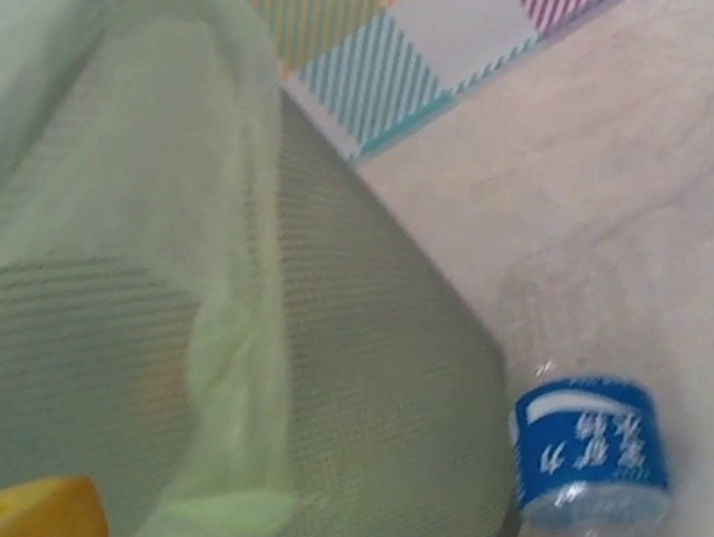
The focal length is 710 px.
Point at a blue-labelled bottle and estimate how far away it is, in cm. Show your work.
Pixel: (586, 432)
Edges: (513, 448), (659, 434)
Apparent size = √((659 - 513)² + (448 - 434)²) = 147 px
Real size ≈ 5.9 cm
Distance from the camera = focal length · real size / apparent size = 710 · 5.9 / 147 = 28.5 cm
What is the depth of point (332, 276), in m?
0.24
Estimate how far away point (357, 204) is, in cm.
26.6
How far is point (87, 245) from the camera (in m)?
0.15
